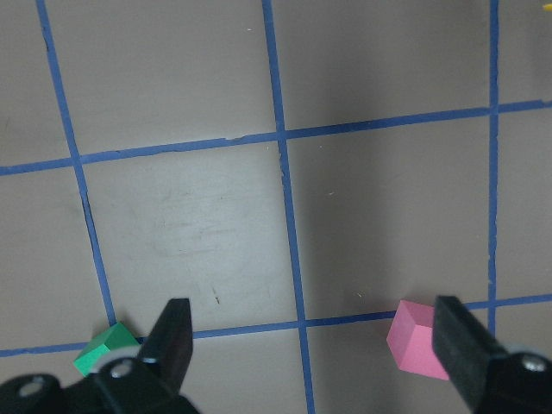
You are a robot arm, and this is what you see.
What distance is the spot at pixel x=366, y=276 from the camera at?
a) 89.0 cm
b) 49.2 cm
b
What distance is the spot at pixel x=85, y=289 from the camera at?
a) 219.7 cm
b) 104.4 cm
c) 462.7 cm
d) 49.6 cm
d
What distance is the spot at pixel x=232, y=140 from the camera at?
a) 26.4 cm
b) 78.1 cm
c) 45.4 cm
c
What distance is the spot at pixel x=429, y=398 from the camera at?
a) 53.2 cm
b) 36.2 cm
a
What distance is the spot at pixel x=415, y=254 from the camera at?
a) 77.5 cm
b) 48.6 cm
c) 123.5 cm
d) 30.5 cm
b
What distance is the spot at pixel x=435, y=161 from the camera at?
a) 46.0 cm
b) 84.5 cm
a
